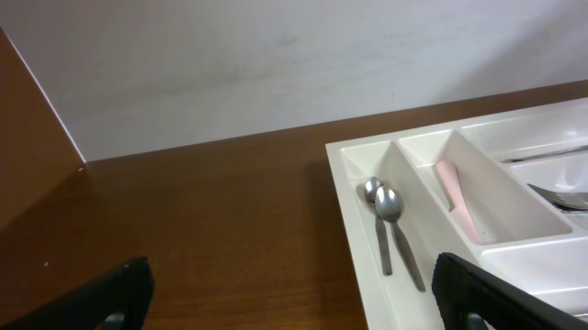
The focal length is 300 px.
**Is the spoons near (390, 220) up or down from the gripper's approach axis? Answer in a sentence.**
For pointing at the spoons near (390, 220), the required vertical shift in the end effector's frame is down.

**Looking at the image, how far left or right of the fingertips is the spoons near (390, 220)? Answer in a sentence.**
The TCP must translate sideways to align with the spoons near (390, 220), by 10.7 cm right.

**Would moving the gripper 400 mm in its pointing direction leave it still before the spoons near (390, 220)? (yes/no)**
no

